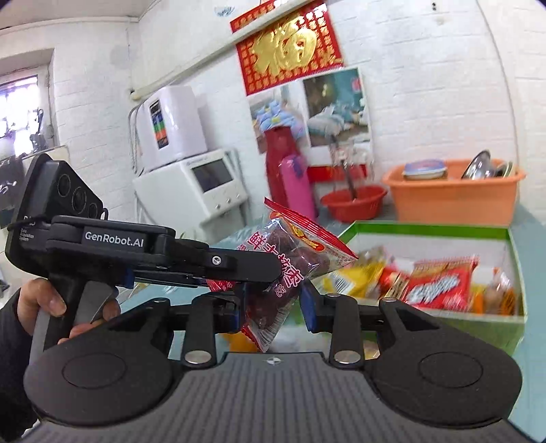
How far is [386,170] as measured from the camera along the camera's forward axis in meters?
0.626

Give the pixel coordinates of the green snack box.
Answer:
(489, 330)

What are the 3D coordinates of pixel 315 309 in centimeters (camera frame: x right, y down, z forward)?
(1.6, 3.3, 9.3)

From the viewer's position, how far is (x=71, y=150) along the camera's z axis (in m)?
0.743

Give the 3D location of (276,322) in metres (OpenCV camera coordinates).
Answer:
(0.001, 0.056, 0.135)

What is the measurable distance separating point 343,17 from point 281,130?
0.383m

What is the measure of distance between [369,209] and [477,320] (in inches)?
17.21

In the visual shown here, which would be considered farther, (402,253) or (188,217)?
(188,217)

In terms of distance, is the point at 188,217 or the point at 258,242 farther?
the point at 188,217

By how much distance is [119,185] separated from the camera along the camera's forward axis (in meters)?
0.937

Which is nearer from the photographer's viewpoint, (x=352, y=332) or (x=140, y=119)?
(x=352, y=332)

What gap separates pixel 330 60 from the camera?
575mm

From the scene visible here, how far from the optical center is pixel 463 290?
0.182m

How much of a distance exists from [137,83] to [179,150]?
0.594m

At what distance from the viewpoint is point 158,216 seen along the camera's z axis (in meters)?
0.897

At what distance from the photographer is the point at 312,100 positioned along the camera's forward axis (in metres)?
0.645

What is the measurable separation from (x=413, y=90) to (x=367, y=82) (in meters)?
0.122

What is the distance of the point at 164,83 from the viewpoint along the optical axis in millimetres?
877
